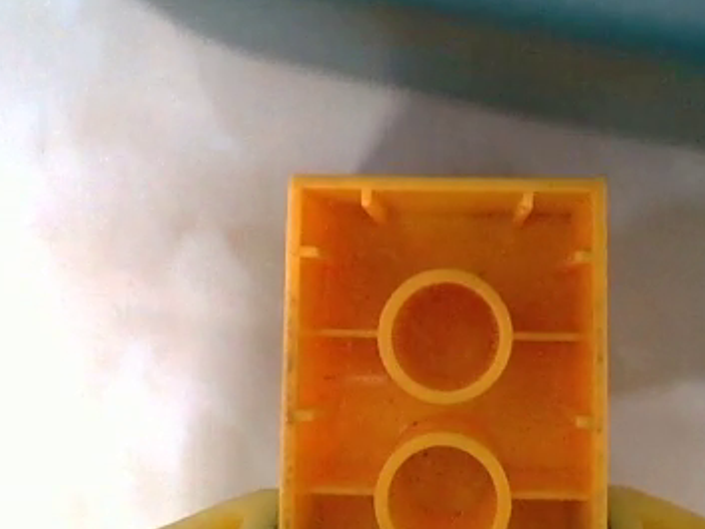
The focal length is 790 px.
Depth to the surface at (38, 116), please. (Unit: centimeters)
11.1
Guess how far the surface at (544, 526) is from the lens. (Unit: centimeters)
8.2
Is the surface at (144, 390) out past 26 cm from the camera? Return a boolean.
False
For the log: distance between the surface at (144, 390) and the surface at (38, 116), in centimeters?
4.0
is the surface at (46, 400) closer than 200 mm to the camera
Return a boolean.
True
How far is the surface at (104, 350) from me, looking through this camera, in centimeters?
10.7
